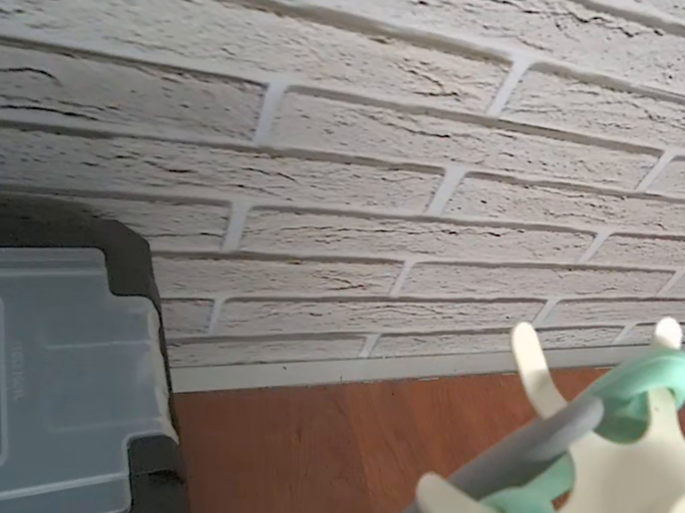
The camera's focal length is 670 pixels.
Q1. How far away from the viewer does point [148, 48] sit?
[A] 8 in [B] 14 in
A1. [B]

Q2. Kindly provide the distance between point [273, 384] and point [334, 450].
[A] 3 in [B] 1 in [C] 5 in
A2. [A]

Q3. As seen in the photo, which lies farther from the camera: point [208, 30] or point [273, 384]?
[A] point [208, 30] [B] point [273, 384]
A3. [B]

Q4. What distance separates point [73, 239] from the camera?
[A] 15 in [B] 8 in
A4. [A]

Q5. How much distance separates the camera from point [466, 245]?
[A] 10 in [B] 21 in
A5. [B]

Q6. point [334, 450] further than 41 in from cam
[A] No [B] Yes
A6. [A]

